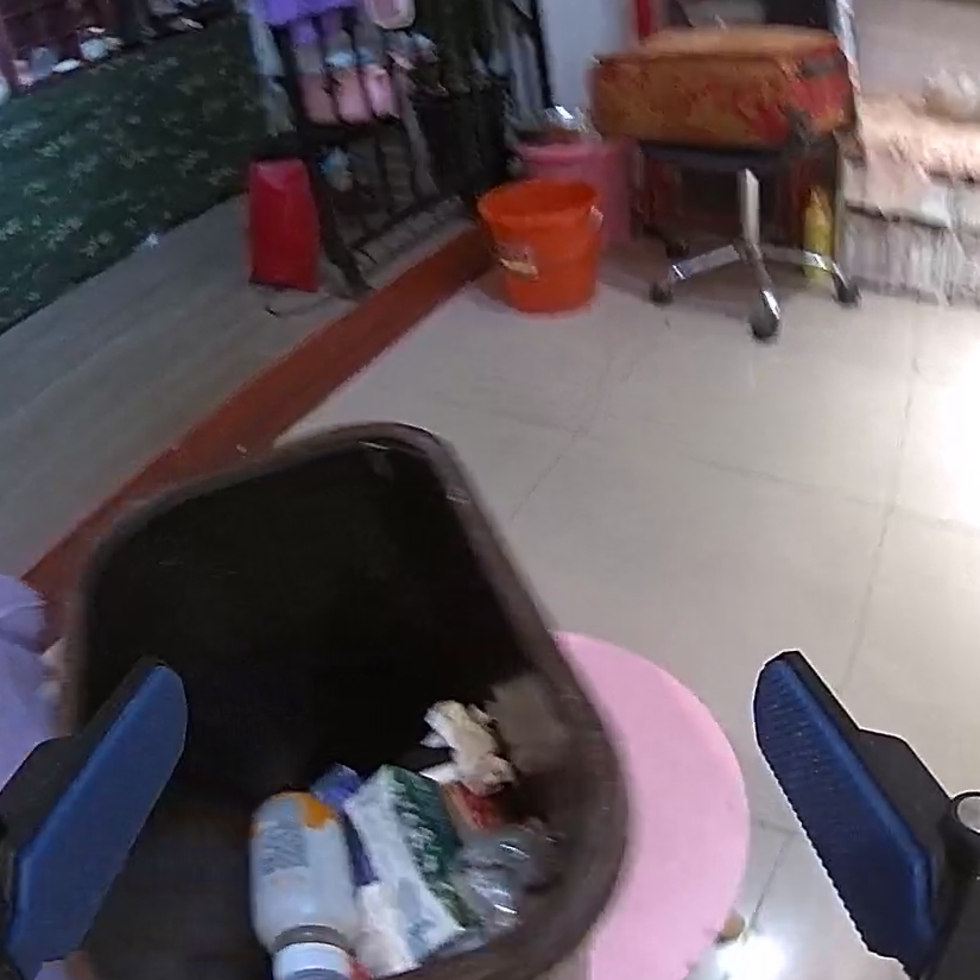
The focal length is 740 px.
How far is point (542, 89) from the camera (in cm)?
212.9
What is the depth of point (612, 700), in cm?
57.4
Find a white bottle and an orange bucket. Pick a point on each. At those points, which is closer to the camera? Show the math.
White bottle: pixel (302, 861), depth ≈ 36.4 cm
Orange bucket: pixel (545, 229), depth ≈ 158.2 cm
Depths: 36.4 < 158.2
Closer to the camera: white bottle
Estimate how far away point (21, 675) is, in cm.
29.3
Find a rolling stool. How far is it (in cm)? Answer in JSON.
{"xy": [710, 159], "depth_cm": 132.6}
